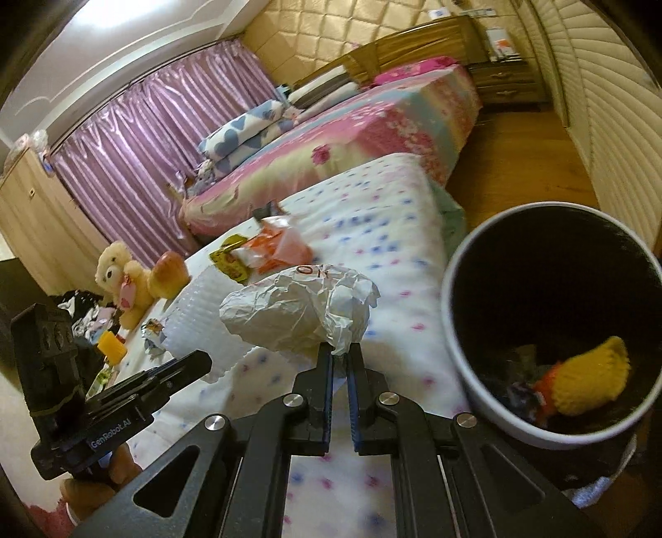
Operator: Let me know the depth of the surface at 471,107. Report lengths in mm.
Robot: 1171 millimetres
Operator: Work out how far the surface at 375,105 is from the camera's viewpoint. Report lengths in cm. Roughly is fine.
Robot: 73 centimetres
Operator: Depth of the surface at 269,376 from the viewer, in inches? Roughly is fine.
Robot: 7 inches
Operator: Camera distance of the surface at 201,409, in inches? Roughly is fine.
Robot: 8 inches
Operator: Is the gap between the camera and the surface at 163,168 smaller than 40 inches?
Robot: no
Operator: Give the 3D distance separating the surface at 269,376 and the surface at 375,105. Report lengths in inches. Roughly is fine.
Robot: 36 inches
